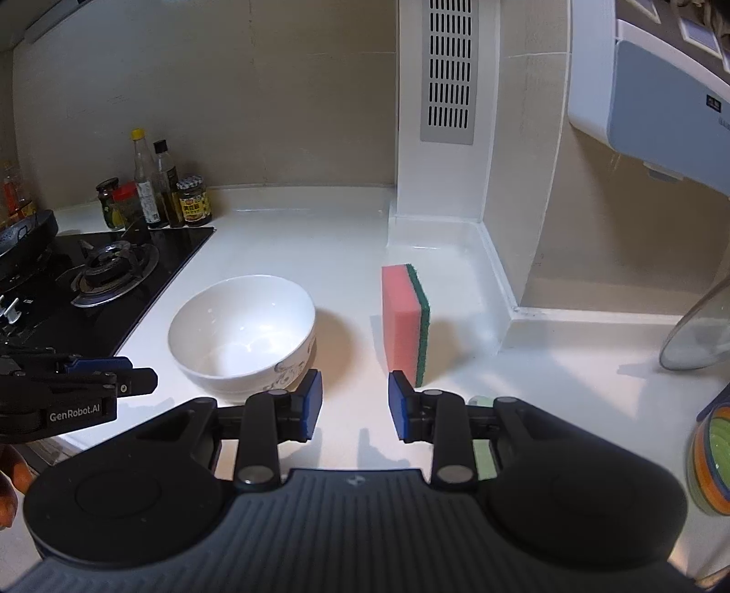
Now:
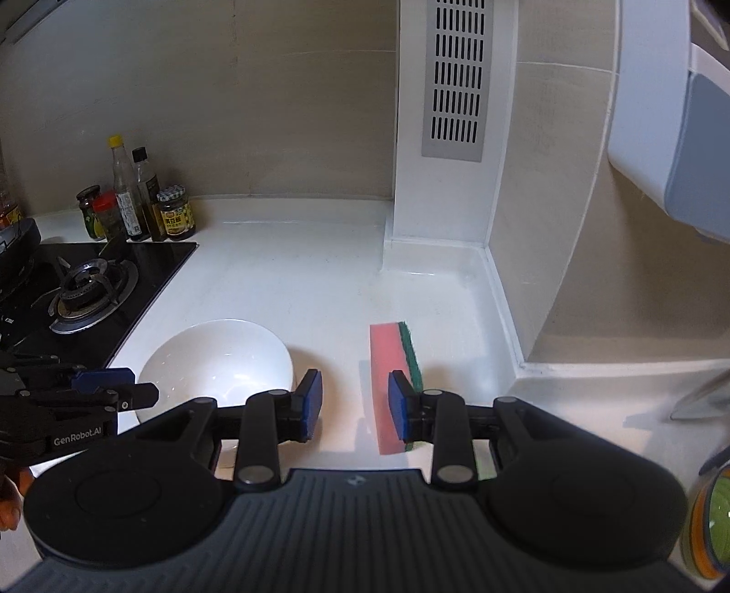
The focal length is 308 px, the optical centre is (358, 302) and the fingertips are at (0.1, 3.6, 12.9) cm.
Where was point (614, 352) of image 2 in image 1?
[599, 297]
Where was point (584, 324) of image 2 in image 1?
[566, 266]
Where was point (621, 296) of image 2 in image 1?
[596, 240]
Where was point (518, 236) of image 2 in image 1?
[506, 203]
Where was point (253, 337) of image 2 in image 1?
[277, 288]
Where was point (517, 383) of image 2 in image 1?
[512, 324]
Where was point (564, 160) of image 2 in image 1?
[537, 131]
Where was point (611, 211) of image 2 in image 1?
[576, 163]
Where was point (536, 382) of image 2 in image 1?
[530, 323]
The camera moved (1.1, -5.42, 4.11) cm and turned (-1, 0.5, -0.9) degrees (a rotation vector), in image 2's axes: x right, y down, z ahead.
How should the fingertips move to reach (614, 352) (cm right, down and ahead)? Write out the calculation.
Same point in image 1: (599, 297)
Lens distortion: too large to triangulate
Depth by eye ≈ 21.8 cm
Right of the camera ≈ 24.7 cm
Down from the camera ≈ 4.8 cm
Offset = (right, down, depth) − fingertips = (24.7, 4.8, 21.8) − (0.1, 3.6, 12.9) = (24.6, 1.2, 8.9) cm
Between the fingers? no
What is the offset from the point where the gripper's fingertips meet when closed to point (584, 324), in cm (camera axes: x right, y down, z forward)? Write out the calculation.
Same point in image 1: (566, 266)
Lens distortion: too large to triangulate
Depth by eye ≈ 20.7 cm
Right of the camera ≈ 19.0 cm
Down from the camera ≈ 1.8 cm
Offset = (right, down, depth) − fingertips = (19.0, 1.8, 20.7) − (0.1, 3.6, 12.9) = (18.9, -1.8, 7.8) cm
Between the fingers? no
